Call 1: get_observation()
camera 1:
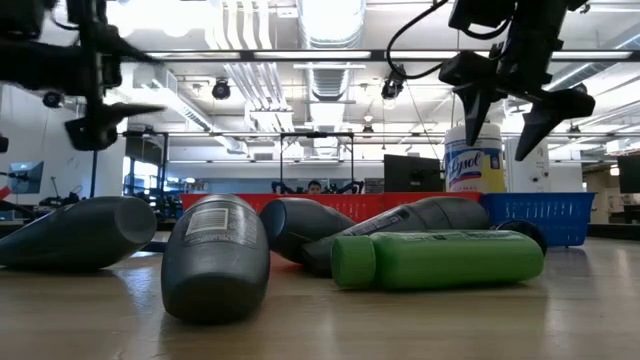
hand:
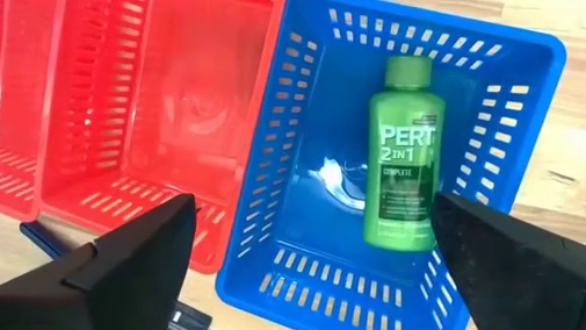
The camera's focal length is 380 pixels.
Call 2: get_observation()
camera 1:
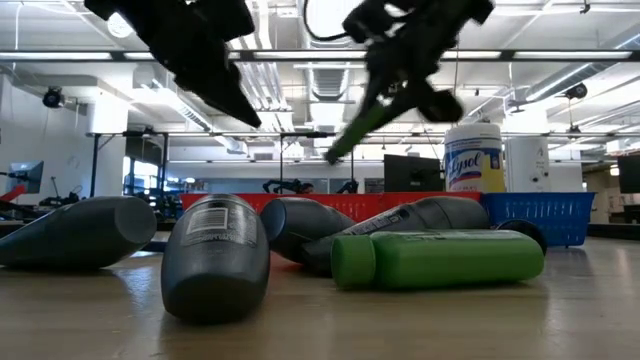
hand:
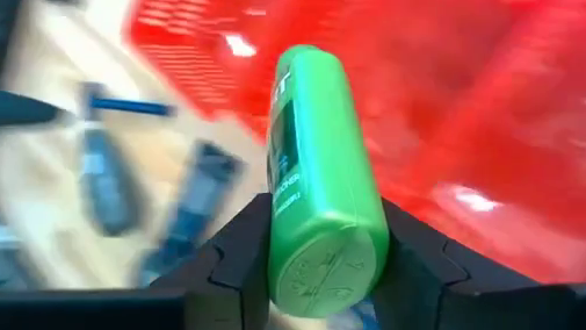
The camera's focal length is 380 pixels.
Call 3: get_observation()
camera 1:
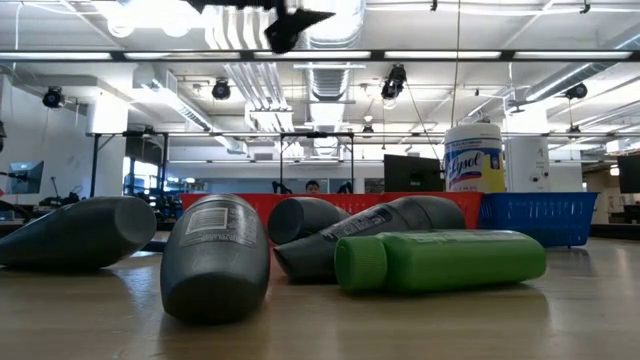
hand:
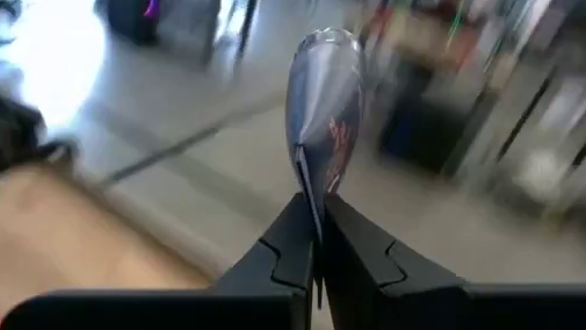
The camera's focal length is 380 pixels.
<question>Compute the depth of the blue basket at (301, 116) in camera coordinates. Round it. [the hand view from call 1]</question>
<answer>22 centimeters</answer>
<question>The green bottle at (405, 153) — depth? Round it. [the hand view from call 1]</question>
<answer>19 centimeters</answer>
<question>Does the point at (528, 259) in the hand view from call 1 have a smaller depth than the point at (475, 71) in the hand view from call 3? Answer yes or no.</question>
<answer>yes</answer>
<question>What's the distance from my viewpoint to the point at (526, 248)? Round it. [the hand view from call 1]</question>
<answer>8 centimeters</answer>
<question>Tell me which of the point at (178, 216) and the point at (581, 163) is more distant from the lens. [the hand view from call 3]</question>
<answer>the point at (581, 163)</answer>
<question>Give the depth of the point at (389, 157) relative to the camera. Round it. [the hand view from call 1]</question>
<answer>19 centimeters</answer>
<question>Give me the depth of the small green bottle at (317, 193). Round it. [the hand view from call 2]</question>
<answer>8 centimeters</answer>
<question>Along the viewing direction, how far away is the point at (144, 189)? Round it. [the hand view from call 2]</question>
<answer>35 centimeters</answer>
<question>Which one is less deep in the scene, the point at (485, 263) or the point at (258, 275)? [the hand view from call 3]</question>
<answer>the point at (258, 275)</answer>
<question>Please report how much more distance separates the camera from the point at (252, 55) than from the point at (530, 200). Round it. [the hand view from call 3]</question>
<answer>106 centimeters</answer>
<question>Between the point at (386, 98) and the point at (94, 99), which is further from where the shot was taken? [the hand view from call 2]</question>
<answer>the point at (94, 99)</answer>
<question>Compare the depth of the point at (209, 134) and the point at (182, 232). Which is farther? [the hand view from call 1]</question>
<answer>the point at (209, 134)</answer>
